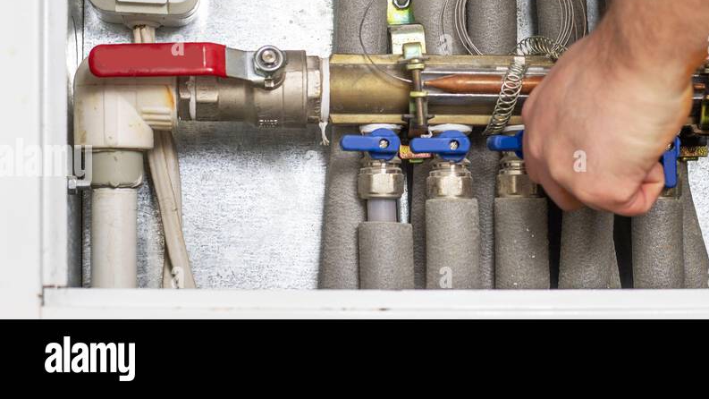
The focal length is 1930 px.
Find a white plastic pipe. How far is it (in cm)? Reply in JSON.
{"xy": [114, 237], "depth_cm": 123.4}
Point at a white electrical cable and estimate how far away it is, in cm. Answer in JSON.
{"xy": [169, 196], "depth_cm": 128.8}
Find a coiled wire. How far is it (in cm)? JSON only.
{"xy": [526, 44], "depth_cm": 132.6}
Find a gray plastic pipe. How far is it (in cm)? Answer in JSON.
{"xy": [353, 38], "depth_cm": 129.8}
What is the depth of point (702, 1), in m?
0.957
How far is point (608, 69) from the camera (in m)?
1.031
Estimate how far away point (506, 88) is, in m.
1.229
